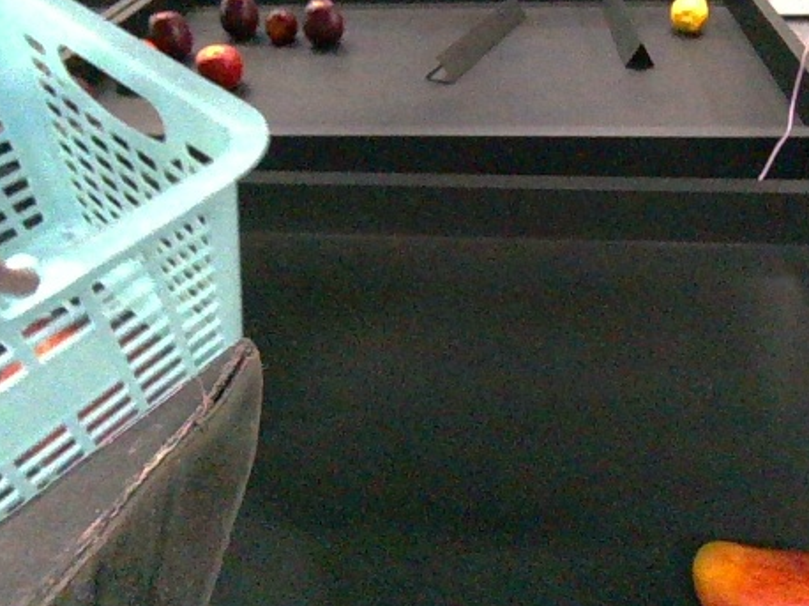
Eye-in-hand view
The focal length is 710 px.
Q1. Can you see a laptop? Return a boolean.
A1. False

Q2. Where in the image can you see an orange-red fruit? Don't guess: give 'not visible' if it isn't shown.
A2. (793, 590)

